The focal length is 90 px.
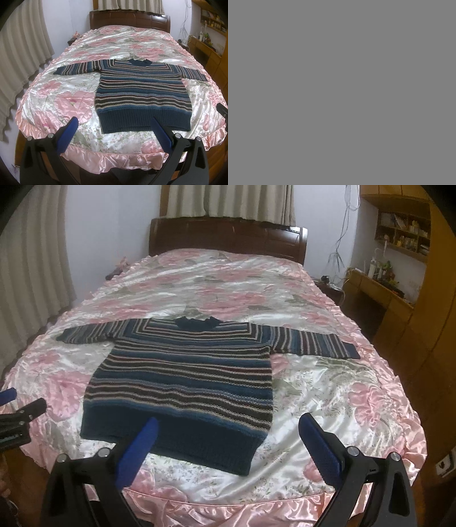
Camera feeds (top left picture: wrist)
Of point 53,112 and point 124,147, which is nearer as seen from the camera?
point 124,147

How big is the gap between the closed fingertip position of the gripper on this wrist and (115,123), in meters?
0.196

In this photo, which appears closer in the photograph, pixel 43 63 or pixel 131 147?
pixel 131 147

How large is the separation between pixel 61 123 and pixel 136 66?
58.0 cm

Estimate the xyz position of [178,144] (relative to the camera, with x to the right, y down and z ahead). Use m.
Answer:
(0.058, 0.046, 0.052)

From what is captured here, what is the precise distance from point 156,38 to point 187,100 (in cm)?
119.0

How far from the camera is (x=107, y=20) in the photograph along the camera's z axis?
4.404 feet

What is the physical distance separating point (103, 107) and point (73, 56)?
64.1 cm

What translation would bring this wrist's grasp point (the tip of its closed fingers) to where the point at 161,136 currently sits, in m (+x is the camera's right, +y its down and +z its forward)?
(0.052, 0.013, -0.054)

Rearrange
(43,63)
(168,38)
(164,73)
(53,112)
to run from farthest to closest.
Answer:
(168,38) → (43,63) → (164,73) → (53,112)

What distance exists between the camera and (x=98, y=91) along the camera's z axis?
0.406 metres

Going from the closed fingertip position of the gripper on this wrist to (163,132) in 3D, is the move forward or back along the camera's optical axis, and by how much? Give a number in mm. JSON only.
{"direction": "back", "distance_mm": 55}

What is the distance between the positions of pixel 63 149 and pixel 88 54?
0.817m

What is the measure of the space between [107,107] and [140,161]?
10.01 inches

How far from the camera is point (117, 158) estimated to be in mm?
248

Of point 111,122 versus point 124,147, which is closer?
point 124,147

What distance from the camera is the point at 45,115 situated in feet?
1.025

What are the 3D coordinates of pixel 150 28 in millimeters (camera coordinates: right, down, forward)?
(709, -1287, 1267)

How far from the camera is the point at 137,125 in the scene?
0.302 meters

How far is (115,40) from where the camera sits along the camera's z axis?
0.999 meters

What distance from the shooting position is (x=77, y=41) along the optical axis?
106.4 cm

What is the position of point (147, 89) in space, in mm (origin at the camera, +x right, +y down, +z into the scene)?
(164, -20, 414)

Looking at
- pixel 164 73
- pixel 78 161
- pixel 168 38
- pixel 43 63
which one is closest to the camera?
pixel 78 161

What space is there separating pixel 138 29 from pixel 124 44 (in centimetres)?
77.0

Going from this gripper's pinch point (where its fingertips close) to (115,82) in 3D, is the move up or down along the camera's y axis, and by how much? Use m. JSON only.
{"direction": "up", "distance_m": 0.096}

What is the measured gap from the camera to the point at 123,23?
136.6 centimetres

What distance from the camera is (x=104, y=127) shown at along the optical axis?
30.6 cm
